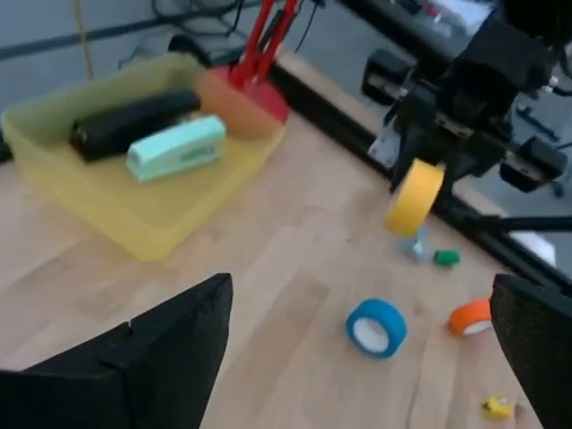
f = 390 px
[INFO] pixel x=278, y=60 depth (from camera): 30.0 in.
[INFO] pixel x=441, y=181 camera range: 11.3 in.
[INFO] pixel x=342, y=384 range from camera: 15.5 in.
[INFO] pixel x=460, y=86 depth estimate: 12.1 in.
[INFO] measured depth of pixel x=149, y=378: 2.7 in.
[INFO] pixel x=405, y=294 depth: 20.1 in.
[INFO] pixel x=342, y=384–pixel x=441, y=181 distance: 9.3 in.
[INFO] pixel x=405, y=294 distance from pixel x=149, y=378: 19.2 in.
